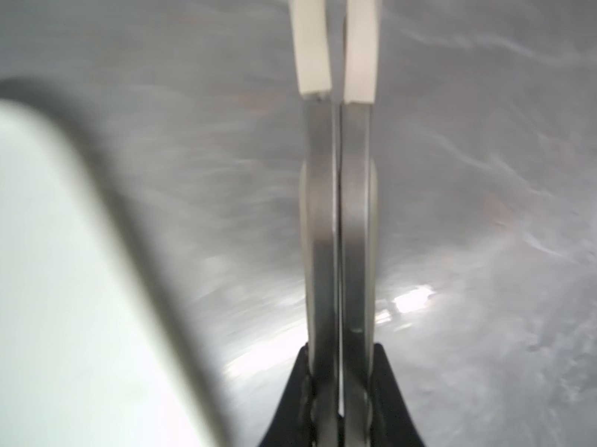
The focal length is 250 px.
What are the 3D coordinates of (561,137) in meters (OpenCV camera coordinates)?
(0.124, -0.038, 0.099)

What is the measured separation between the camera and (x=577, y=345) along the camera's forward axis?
11.5 centimetres

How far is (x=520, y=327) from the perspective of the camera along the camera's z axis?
0.118m

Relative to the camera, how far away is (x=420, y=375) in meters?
0.133

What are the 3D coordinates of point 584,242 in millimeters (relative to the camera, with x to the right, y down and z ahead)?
(144, 9, 105)

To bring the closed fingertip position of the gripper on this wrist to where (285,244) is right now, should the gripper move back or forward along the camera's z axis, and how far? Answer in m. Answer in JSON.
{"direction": "forward", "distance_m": 0.037}

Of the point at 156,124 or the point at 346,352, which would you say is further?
the point at 156,124

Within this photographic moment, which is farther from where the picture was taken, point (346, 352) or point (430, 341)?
point (430, 341)

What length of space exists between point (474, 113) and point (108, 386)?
233mm

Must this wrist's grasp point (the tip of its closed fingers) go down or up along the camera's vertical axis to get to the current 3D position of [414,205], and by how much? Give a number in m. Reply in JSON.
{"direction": "up", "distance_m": 0.056}

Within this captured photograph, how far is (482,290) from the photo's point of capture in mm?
118

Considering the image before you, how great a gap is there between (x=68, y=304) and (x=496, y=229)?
222 millimetres

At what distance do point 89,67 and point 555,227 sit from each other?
234mm

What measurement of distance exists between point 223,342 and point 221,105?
0.116 meters

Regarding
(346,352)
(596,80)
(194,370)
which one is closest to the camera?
(346,352)

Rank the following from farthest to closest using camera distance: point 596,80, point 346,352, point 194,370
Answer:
point 194,370
point 596,80
point 346,352

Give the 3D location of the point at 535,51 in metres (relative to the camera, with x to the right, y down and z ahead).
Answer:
(0.106, -0.073, 0.095)

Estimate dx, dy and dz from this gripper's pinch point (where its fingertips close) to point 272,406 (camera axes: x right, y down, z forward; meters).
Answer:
(-0.028, 0.050, 0.056)

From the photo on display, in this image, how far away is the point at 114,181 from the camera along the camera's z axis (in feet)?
0.455

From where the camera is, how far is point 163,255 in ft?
0.468

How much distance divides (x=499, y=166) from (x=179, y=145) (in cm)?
15.5

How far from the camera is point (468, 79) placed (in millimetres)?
102

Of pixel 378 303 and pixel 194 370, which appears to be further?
pixel 194 370

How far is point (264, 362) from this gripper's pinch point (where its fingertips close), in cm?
6.5

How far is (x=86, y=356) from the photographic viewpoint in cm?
15.8

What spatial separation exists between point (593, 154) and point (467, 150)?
6.0 centimetres

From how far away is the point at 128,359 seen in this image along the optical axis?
0.507ft
